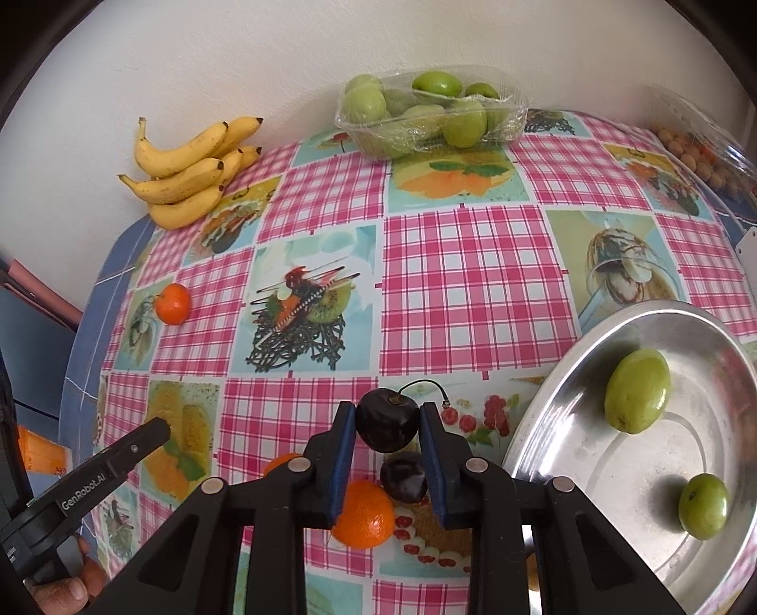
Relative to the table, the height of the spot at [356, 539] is 28 millimetres.
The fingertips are 31 millimetres off the table.
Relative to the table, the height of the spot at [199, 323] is 0 millimetres.
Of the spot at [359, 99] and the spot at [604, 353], the spot at [359, 99] is higher.
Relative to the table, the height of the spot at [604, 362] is 18 millimetres.
